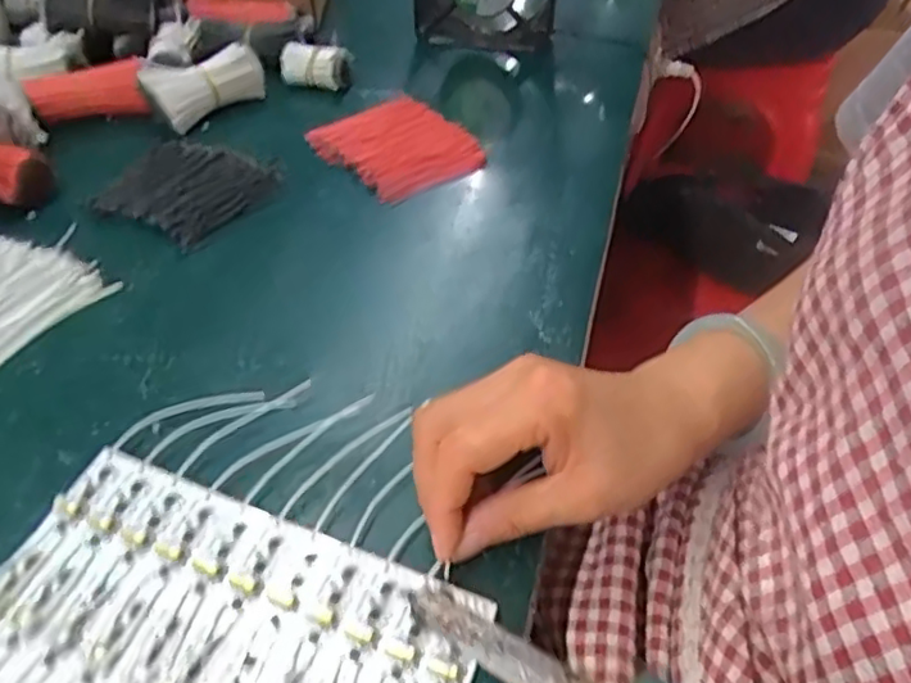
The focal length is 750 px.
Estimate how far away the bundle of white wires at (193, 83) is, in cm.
57.6
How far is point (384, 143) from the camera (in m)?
0.541
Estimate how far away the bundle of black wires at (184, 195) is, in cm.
50.9
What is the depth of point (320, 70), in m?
0.580
